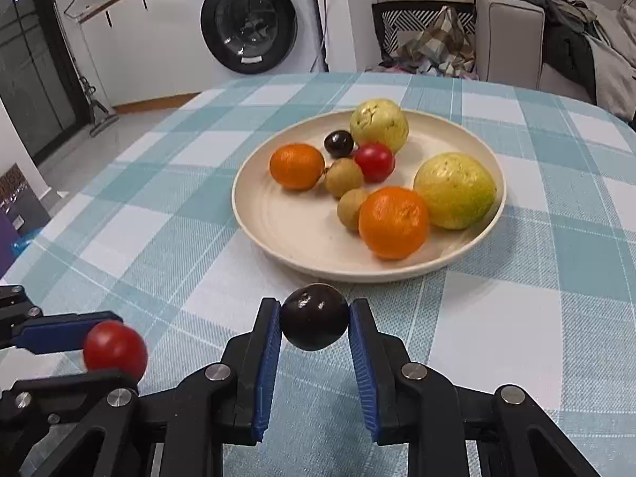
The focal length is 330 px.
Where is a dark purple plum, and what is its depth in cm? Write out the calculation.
Location: (314, 323)
Edges: (297, 290), (332, 343)
Apparent size = sqrt((332 - 297)^2 + (343 - 290)^2) = 64 px
True size ≈ 2.4 cm
Depth = focal length * true size / apparent size = 330 * 2.4 / 64 = 12.4 cm
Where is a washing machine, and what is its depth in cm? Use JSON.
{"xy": [252, 22], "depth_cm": 145.9}
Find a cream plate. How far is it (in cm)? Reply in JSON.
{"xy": [292, 228], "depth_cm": 23.3}
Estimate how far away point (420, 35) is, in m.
1.456
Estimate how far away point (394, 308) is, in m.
0.178
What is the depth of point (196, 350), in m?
0.177
